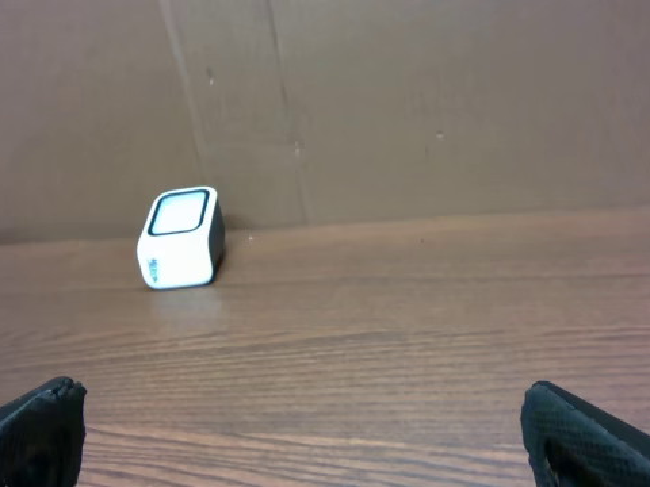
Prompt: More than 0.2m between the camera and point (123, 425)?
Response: yes

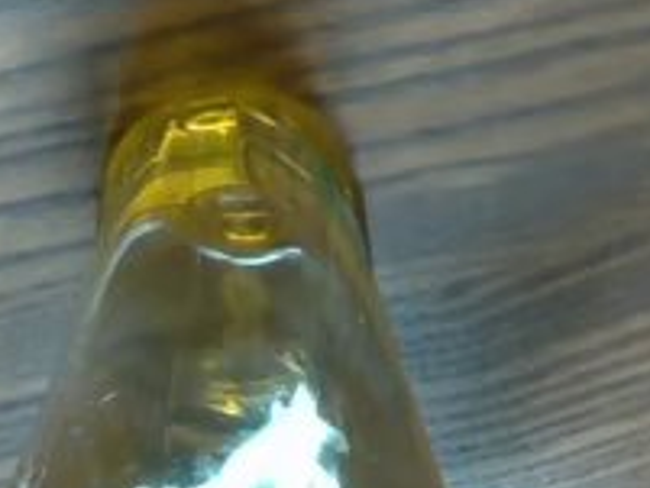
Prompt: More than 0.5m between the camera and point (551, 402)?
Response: no

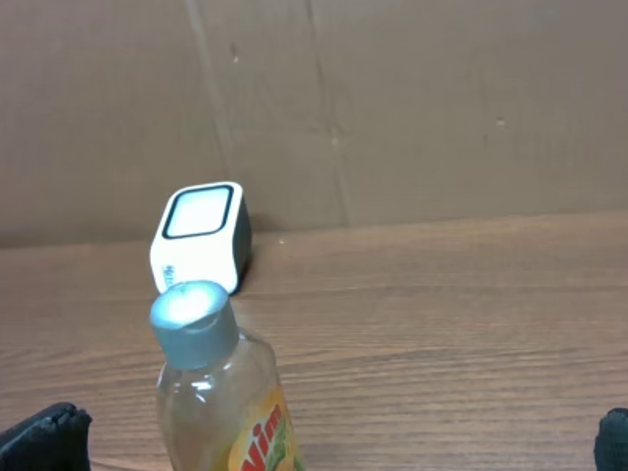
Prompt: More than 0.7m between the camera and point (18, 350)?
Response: no

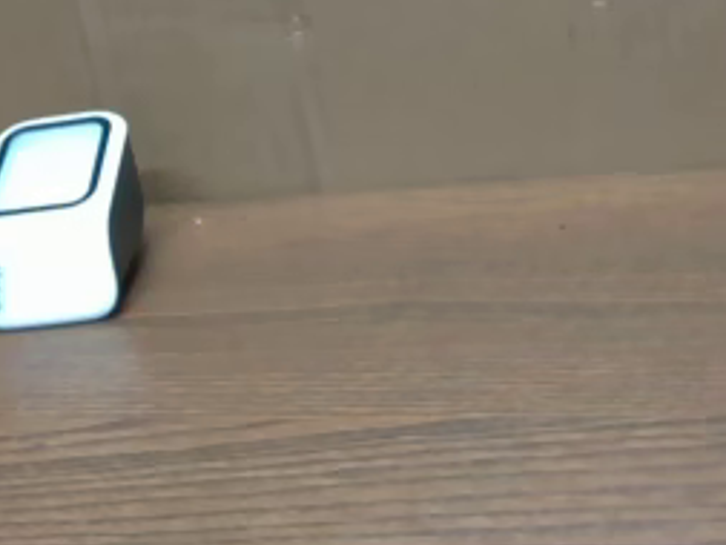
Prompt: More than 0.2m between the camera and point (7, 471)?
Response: yes

